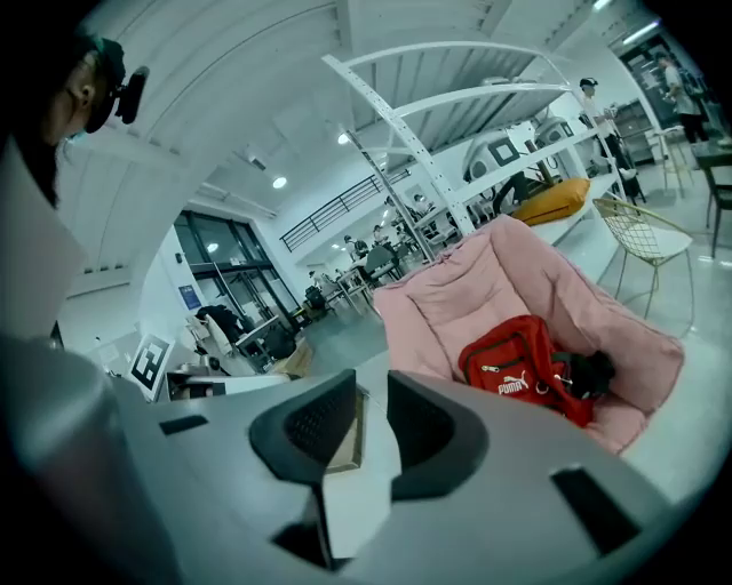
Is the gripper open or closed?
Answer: The gripper looks slightly open, with a narrow gap between its fingers.
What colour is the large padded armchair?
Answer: Pale pink
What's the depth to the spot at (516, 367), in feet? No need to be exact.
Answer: 1 foot.
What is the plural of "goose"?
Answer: The plural of "goose" is "geese".
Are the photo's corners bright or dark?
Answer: The corners are dark, as in a fisheye view.
